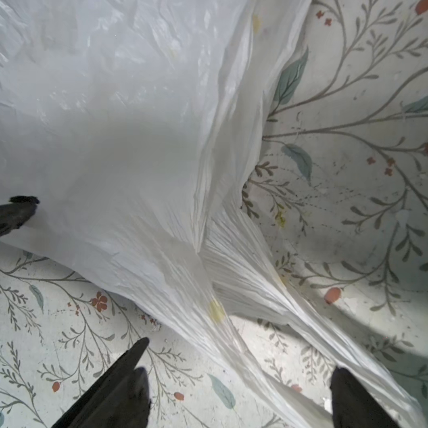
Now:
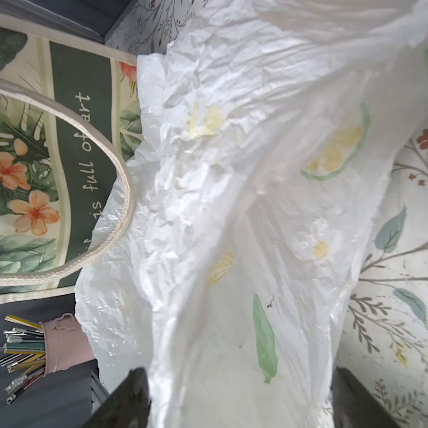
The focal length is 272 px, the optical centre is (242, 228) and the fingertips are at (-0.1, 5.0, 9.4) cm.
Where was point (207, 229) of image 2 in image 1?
out of view
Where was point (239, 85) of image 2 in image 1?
out of view
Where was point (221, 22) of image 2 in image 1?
out of view
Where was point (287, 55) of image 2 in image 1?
out of view
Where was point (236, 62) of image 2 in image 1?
out of view
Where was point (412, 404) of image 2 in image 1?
[284, 267]
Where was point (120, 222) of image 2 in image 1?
out of view
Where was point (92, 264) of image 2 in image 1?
out of view
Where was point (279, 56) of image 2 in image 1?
out of view
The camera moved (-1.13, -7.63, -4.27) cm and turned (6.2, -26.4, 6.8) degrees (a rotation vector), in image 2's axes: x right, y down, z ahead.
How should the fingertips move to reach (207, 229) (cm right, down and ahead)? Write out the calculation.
Match in image 1: out of view, so can't triangulate
Depth ≈ 15.0 cm
Right of the camera = (x − centre x) × depth ÷ focal length = (207 − 242) × 15.0 ÷ 272 = -1.9 cm
Down from the camera = (y − centre y) × depth ÷ focal length = (229 − 228) × 15.0 ÷ 272 = 0.1 cm
Offset = (right, down, depth) − fingertips = (-1.9, 0.1, 15.0) − (-0.1, 5.0, 9.4) = (-1.8, -4.9, 5.6) cm
Would closing now pinch that exact spot? no
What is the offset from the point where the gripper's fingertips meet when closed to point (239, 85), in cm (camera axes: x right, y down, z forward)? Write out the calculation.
Match in image 1: out of view, so can't triangulate
Depth ≈ 14.6 cm
Right of the camera ≈ -0.1 cm
Down from the camera ≈ -7.2 cm
Offset = (right, down, depth) − fingertips = (-0.1, -7.2, 14.6) − (-0.1, 5.0, 9.4) = (0.0, -12.2, 5.2) cm
Would closing now pinch that exact spot? no
